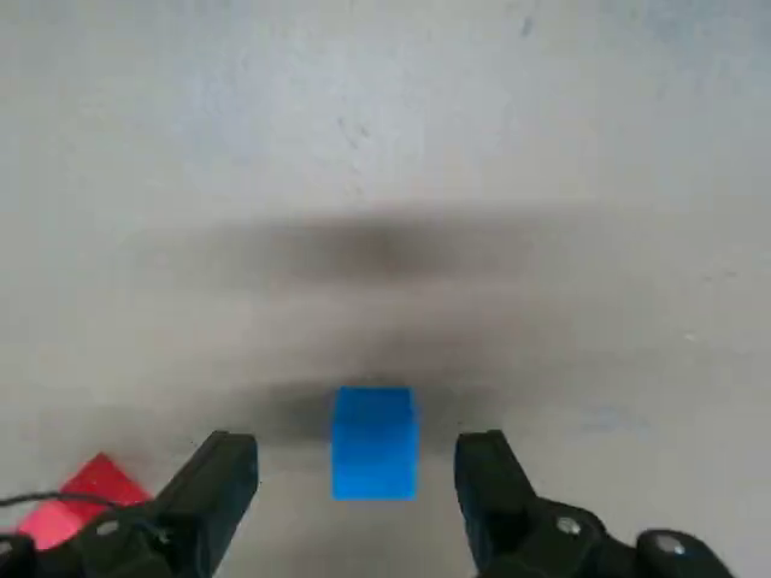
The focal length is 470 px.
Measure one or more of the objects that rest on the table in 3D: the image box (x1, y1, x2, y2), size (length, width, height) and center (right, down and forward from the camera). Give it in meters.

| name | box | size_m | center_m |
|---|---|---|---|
| blue cube | [331, 387, 419, 500] | [0.036, 0.034, 0.035] | [-0.005, 0.066, 0.206] |

